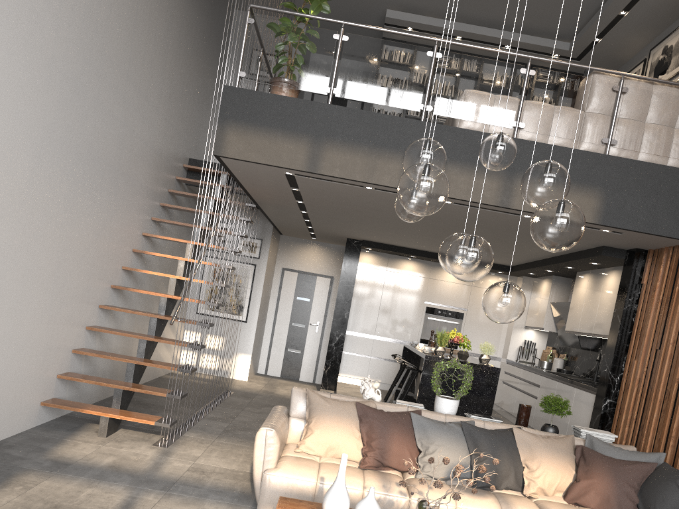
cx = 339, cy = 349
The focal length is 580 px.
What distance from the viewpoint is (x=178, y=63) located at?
284 inches

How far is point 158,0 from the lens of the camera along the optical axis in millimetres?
6272

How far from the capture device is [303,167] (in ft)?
16.6

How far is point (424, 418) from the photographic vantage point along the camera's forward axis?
4.58 m

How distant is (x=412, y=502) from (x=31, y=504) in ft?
8.03

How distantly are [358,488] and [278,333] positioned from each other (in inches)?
284

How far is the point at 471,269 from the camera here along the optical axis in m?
2.85

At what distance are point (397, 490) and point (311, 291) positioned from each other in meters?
7.26

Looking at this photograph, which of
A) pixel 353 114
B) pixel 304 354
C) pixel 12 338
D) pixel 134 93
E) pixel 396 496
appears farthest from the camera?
pixel 304 354

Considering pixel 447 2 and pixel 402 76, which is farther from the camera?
pixel 447 2

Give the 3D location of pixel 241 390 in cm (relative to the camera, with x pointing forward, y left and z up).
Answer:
(893, 150, -63)

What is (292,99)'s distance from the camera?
503 centimetres

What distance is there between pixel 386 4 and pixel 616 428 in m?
6.68

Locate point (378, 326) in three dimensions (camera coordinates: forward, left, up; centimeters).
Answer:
(991, -67, 39)

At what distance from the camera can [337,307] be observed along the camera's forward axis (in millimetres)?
9561

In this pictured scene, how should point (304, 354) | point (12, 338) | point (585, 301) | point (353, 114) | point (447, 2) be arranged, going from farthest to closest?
point (304, 354), point (447, 2), point (585, 301), point (353, 114), point (12, 338)

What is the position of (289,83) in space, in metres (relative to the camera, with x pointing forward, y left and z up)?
(5.09, 0.44, 2.33)

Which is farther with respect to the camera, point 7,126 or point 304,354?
point 304,354

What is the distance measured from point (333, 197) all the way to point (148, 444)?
308cm

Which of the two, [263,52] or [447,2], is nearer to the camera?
[263,52]

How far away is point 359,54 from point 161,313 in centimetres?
331

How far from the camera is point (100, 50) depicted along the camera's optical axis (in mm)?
5183

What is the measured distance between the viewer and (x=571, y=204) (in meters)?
2.57
